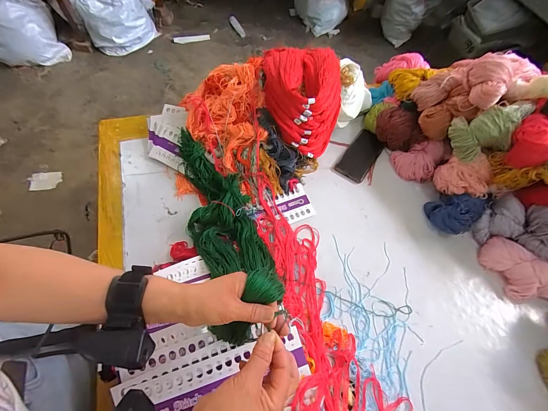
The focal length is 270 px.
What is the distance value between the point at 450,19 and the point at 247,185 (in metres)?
2.55

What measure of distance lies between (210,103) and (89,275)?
46.4cm

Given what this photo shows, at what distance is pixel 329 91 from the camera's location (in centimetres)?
60.6

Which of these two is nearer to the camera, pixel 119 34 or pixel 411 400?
pixel 411 400

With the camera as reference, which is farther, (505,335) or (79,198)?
(79,198)

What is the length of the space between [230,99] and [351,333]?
549 mm

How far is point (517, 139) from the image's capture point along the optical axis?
533mm

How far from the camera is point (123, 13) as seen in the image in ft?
5.58

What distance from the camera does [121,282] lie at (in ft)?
0.95

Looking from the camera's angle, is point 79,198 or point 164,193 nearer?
point 164,193

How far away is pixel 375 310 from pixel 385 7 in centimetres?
238.6

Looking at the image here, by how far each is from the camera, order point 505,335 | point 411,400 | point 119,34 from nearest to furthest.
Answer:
point 411,400
point 505,335
point 119,34

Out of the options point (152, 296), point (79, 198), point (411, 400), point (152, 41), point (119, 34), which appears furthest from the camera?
point (152, 41)

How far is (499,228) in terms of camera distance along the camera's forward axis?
588mm

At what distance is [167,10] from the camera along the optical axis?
2014 millimetres

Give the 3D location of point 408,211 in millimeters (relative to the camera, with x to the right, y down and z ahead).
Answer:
(319, 15, 649)

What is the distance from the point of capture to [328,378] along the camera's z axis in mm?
454

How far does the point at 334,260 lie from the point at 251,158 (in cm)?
28.8

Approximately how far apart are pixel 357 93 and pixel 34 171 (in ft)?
5.16

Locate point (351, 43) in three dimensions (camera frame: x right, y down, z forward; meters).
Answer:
(0.595, -1.251, 2.105)

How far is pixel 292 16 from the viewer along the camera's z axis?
2.18 m

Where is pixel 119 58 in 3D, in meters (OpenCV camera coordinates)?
(-1.028, -0.977, 1.820)

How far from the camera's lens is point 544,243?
53.2 cm
